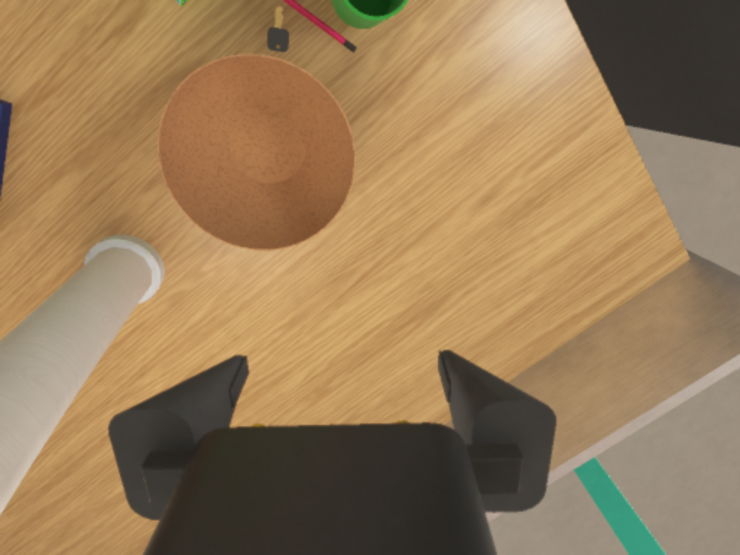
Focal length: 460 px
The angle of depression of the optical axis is 64°.
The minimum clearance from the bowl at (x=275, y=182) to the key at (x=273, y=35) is 0.043m.
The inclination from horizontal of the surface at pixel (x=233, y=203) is 56°.
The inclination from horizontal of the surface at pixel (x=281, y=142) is 0°.
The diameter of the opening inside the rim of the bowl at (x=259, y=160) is 0.188m.
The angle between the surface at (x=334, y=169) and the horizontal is 62°.
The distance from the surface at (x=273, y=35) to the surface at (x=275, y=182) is 0.160m.
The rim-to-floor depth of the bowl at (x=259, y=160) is 0.098m.
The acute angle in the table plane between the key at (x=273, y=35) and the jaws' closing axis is 81°.
